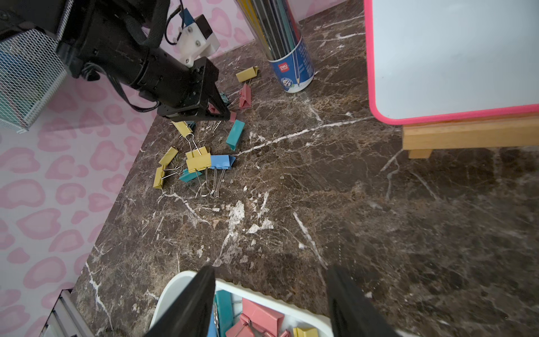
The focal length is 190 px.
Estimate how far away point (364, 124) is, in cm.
26.4
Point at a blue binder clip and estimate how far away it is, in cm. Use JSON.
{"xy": [233, 139], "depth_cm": 38.0}
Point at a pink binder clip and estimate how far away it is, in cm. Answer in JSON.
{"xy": [246, 90], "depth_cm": 40.9}
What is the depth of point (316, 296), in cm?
21.4
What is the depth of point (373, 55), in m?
0.163
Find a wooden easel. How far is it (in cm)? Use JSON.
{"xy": [420, 135], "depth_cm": 17.0}
